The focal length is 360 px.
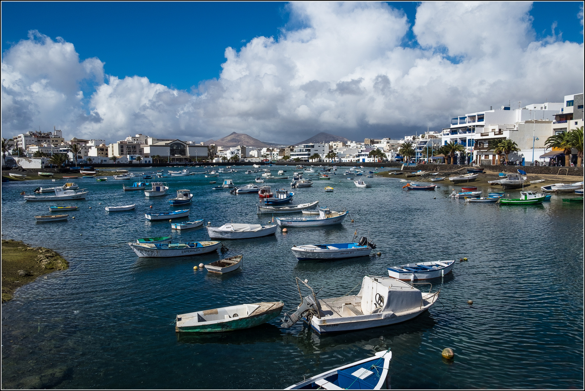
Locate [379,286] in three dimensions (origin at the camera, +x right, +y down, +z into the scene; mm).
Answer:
(4584, 4775, 18969)

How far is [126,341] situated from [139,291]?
662 centimetres

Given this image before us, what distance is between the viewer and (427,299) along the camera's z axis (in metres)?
20.3

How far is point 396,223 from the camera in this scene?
1758 inches

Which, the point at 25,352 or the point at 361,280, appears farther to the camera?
the point at 361,280

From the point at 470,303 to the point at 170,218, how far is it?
40.5 m

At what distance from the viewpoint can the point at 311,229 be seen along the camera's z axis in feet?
141

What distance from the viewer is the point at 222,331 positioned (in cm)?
1812

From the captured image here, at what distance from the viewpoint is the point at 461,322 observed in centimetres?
1906

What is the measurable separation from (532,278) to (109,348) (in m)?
26.3

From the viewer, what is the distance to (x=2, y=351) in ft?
54.1

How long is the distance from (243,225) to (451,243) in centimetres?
2093

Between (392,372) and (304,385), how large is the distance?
4609mm

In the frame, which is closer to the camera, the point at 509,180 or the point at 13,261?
the point at 13,261

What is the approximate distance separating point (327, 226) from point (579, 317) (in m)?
27.4

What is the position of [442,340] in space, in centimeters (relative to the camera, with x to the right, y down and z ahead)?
(725, 697, 1736)

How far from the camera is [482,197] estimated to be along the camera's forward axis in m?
64.6

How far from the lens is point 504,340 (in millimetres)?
17156

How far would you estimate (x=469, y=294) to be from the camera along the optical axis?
22.5 meters

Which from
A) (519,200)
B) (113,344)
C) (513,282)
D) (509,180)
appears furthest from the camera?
(509,180)

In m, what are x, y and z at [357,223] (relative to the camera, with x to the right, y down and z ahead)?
(8.24, 3.58, 45.44)

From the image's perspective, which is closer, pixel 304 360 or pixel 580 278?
pixel 304 360

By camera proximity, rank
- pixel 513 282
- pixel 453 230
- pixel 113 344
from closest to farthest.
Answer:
pixel 113 344, pixel 513 282, pixel 453 230
